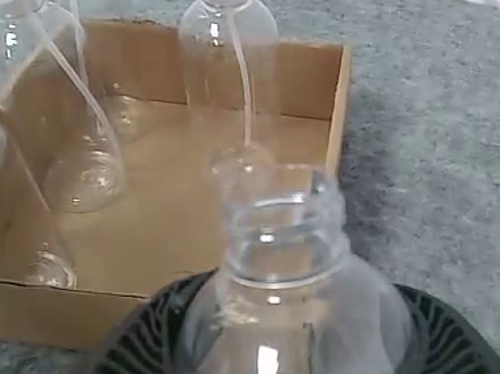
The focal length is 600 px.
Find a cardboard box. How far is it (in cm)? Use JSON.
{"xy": [158, 236], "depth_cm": 26.9}
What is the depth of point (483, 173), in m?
0.294
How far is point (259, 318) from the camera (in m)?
0.101
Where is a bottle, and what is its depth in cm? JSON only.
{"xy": [294, 356], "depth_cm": 9.8}
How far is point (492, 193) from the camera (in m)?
0.286
